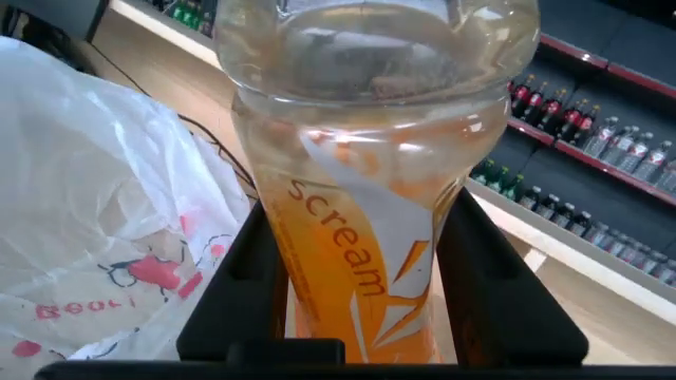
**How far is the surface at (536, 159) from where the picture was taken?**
188 cm

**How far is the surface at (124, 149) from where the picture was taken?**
30 cm

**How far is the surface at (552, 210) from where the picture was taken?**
167 cm

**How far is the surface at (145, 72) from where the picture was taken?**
64 cm

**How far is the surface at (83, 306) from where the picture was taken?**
25 cm

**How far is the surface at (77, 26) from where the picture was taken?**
55 cm

